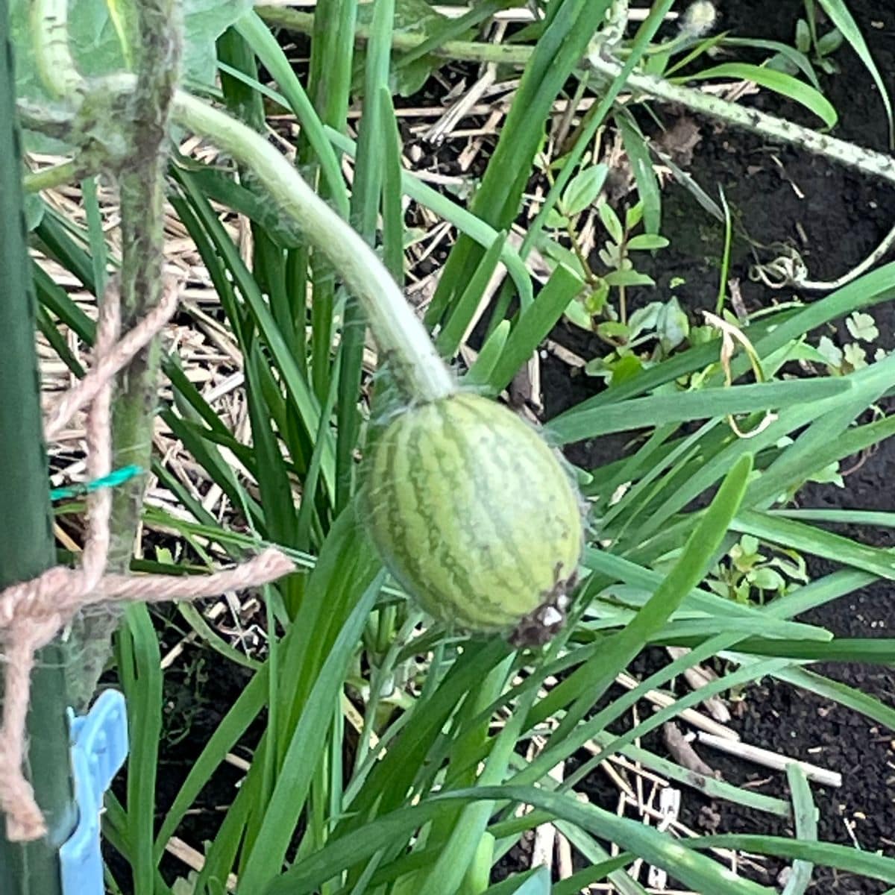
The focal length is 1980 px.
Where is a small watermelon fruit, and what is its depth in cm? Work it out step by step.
Location: (475, 516)
Edge pixels: (409, 409), (549, 638)
Apparent span = √((549 - 409)² + (638 - 409)²) = 268 px
Physical span ≈ 4.3 cm
Distance = focal length × physical span / apparent span = 1980 × 4.3 / 268 = 31.8 cm
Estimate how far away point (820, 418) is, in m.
0.402
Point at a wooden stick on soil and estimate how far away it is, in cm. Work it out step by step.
Location: (771, 759)
Edge pixels: (698, 735), (841, 780)
Apparent span = √((841 - 698)² + (780 - 735)²) = 150 px
Physical span ≈ 4.1 cm
Distance = focal length × physical span / apparent span = 1980 × 4.1 / 150 = 54.1 cm
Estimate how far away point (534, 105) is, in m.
0.372
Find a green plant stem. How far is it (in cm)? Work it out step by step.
Location: (331, 245)
Edge pixels: (180, 91), (452, 392)
Apparent span = √((452 - 180)² + (392 - 91)²) = 406 px
Physical span ≈ 6.1 cm
Distance = focal length × physical span / apparent span = 1980 × 6.1 / 406 = 29.7 cm
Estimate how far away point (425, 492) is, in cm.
31.5
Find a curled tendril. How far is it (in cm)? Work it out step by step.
Location: (780, 269)
Edge pixels: (749, 277), (805, 263)
Apparent span = √((805 - 749)² + (277 - 263)²) = 58 px
Physical span ≈ 1.8 cm
Distance = focal length × physical span / apparent span = 1980 × 1.8 / 58 = 61.4 cm
